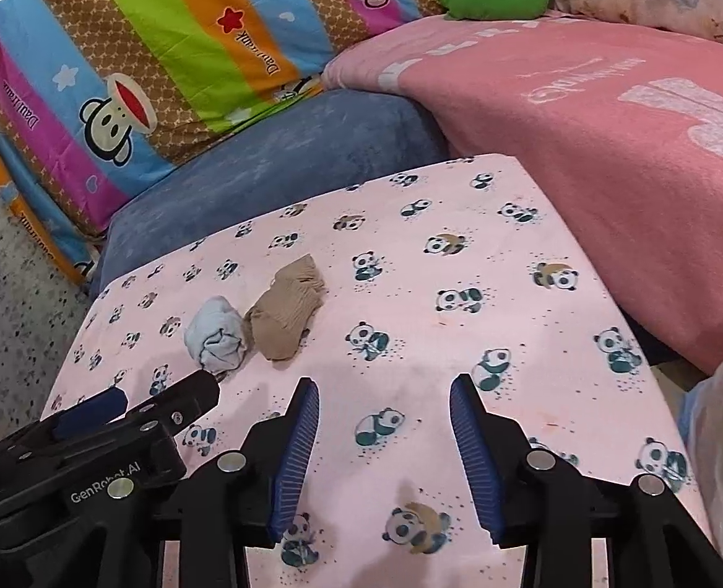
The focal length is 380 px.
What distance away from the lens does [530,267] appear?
27.2cm

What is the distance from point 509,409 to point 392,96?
2.223 ft

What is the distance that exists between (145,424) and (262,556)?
13.9 cm

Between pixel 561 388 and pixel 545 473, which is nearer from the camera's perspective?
pixel 545 473

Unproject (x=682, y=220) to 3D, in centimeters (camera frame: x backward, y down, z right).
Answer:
(-26.8, -7.2, 30.6)

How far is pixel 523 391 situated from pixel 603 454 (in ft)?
0.208

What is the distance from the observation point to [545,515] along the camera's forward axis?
6.0cm

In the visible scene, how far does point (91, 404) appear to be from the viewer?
181mm

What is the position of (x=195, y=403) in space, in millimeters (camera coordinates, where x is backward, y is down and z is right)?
(-154, 48, -74)

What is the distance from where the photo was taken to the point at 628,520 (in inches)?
2.28

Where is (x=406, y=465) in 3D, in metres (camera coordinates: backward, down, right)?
(-0.204, 0.098, 0.025)

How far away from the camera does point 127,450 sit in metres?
0.105

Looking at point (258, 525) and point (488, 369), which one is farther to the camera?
point (488, 369)

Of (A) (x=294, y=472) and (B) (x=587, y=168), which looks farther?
(B) (x=587, y=168)

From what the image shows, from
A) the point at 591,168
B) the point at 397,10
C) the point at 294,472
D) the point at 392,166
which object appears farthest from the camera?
the point at 397,10

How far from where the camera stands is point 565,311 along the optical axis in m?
0.235

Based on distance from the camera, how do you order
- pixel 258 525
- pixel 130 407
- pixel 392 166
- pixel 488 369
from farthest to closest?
pixel 392 166 → pixel 130 407 → pixel 488 369 → pixel 258 525

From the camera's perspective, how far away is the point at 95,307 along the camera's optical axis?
0.526m

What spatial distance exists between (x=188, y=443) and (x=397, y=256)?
0.236m

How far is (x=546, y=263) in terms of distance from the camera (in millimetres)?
270

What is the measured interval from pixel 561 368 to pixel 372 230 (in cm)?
22.4

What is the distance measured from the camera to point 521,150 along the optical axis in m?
0.452

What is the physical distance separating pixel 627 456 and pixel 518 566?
82 mm
